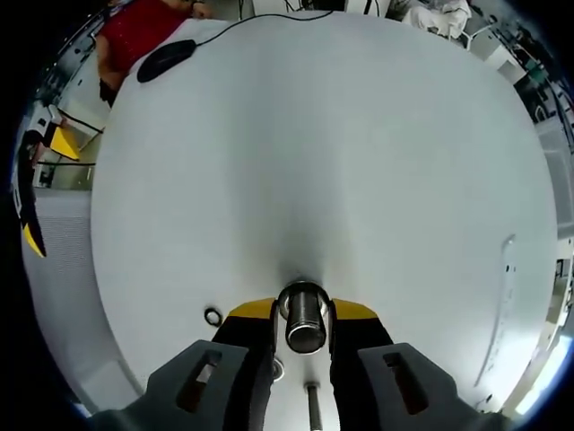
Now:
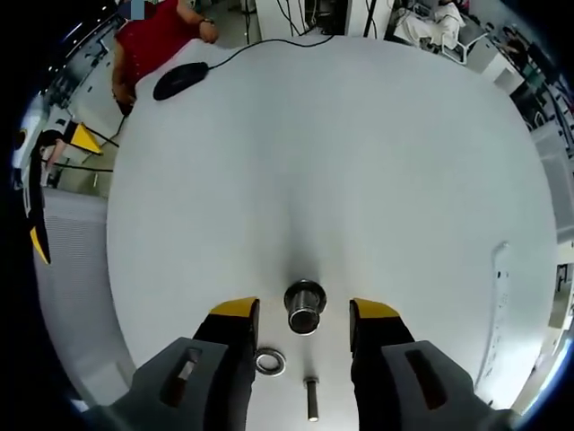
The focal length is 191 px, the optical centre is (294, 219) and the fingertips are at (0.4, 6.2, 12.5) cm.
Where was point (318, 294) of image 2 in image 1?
[321, 295]
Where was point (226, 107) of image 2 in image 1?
[214, 83]
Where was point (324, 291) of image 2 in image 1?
[325, 292]
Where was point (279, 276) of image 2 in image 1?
[275, 276]
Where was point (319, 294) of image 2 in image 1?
[322, 296]
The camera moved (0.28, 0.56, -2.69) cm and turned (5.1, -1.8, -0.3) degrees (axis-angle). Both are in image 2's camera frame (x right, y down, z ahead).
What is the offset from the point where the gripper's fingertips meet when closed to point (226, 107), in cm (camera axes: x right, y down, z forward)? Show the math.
Match in image 1: (214, 83)
Lens distortion: too large to triangulate
Estimated depth ≈ 21.0 cm
Right of the camera ≈ -9.0 cm
Down from the camera ≈ -14.9 cm
Offset = (right, down, depth) − fingertips = (-9.0, -14.9, 21.0) − (0.4, 6.2, 12.5) = (-9.4, -21.1, 8.5) cm
Would the fingertips close on that exact spot? no
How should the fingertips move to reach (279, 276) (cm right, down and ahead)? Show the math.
Match in image 1: (275, 276)
Lens distortion: small
Corrected for the turn = (275, 276) rotated by (-5.1, 1.8, 0.3) degrees = (280, 295)
Parallax in y = 295 − 276 = 19 px
Pixels from centre = 295 − 219 = 76 px
Depth = (focal length × move down − pixels from centre × move ahead) ÷ parallax = (191 × 0.56 − 76 × (-2.69)) ÷ 19 = (106.96 − (-204.44)) ÷ 19 = 311.4 ÷ 19 = 16.4 cm
Right of the camera = (x − centre x) × depth ÷ focal length = (279 − 294) × 16.4 ÷ 191 = -1.3 cm
Down from the camera = (y − centre y) × depth ÷ focal length = (276 − 219) × 16.4 ÷ 191 = 4.9 cm
Offset = (right, down, depth) − fingertips = (-1.3, 4.9, 16.4) − (0.4, 6.2, 12.5) = (-1.7, -1.3, 3.9) cm
Would the fingertips close on that exact spot? no
